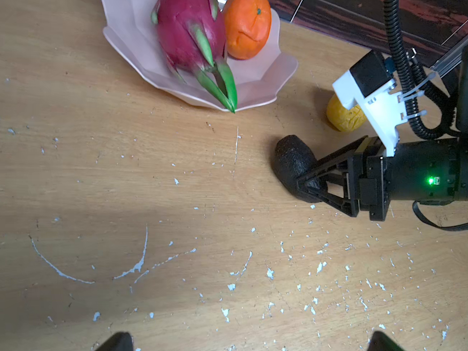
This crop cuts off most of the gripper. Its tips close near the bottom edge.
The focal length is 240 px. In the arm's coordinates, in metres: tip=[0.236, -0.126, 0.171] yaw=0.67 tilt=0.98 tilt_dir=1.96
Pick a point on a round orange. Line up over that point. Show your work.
Round orange: pixel (246, 11)
Where the gripper would land: (178, 336)
Gap right in the picture ~ 0.031 m
Gap up in the picture ~ 0.332 m
Picture right, in the arm's axes = (cos(yaw), sin(yaw)) = (cos(0.67), sin(0.67)) = (0.784, 0.621)
Picture up, in the arm's axes = (-sin(yaw), cos(yaw)) = (-0.621, 0.784)
Move = gap right * picture right + gap up * picture up = 0.031 * (0.784, 0.621) + 0.332 * (-0.621, 0.784) = (-0.182, 0.280) m
New position = tip + move = (0.236, -0.126) + (-0.182, 0.280) = (0.054, 0.154) m
Length of the move = sqrt((-0.182)**2 + 0.280**2) = 0.334 m
Lined up to begin with (within 0.02 m)? 0.334 >= 0.02, so no
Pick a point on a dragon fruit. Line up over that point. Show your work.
Dragon fruit: pixel (186, 14)
Where the gripper would land: (178, 336)
Gap right in the picture ~ -0.037 m, after correcting for the viewing angle (in raw pixels, the point is right of the landing spot)
Gap up in the picture ~ 0.291 m
Picture right, in the arm's axes = (cos(yaw), sin(yaw)) = (cos(0.67), sin(0.67)) = (0.784, 0.621)
Picture up, in the arm's axes = (-sin(yaw), cos(yaw)) = (-0.621, 0.784)
Move = gap right * picture right + gap up * picture up = -0.037 * (0.784, 0.621) + 0.291 * (-0.621, 0.784) = (-0.210, 0.205) m
New position = tip + move = (0.236, -0.126) + (-0.210, 0.205) = (0.026, 0.079) m
Length of the move = sqrt((-0.210)**2 + 0.205**2) = 0.293 m
Lined up to begin with (within 0.02 m)? 0.293 >= 0.02, so no
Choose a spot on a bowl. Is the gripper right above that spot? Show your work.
Bowl: pixel (263, 73)
Where the gripper would land: (178, 336)
Gap right in the picture ~ 0.078 m
Gap up in the picture ~ 0.318 m
Picture right, in the arm's axes = (cos(yaw), sin(yaw)) = (cos(0.67), sin(0.67)) = (0.784, 0.621)
Picture up, in the arm's axes = (-sin(yaw), cos(yaw)) = (-0.621, 0.784)
Move = gap right * picture right + gap up * picture up = 0.078 * (0.784, 0.621) + 0.318 * (-0.621, 0.784) = (-0.136, 0.298) m
New position = tip + move = (0.236, -0.126) + (-0.136, 0.298) = (0.100, 0.172) m
Length of the move = sqrt((-0.136)**2 + 0.298**2) = 0.328 m
Lined up (within 0.02 m)? 0.328 >= 0.02, so no
